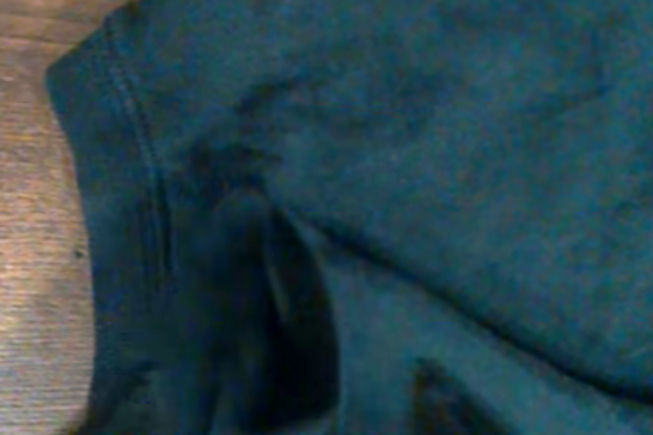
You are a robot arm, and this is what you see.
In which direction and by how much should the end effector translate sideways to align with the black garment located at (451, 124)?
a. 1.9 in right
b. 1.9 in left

a. 1.9 in right

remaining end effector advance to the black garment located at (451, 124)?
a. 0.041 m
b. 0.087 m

b. 0.087 m

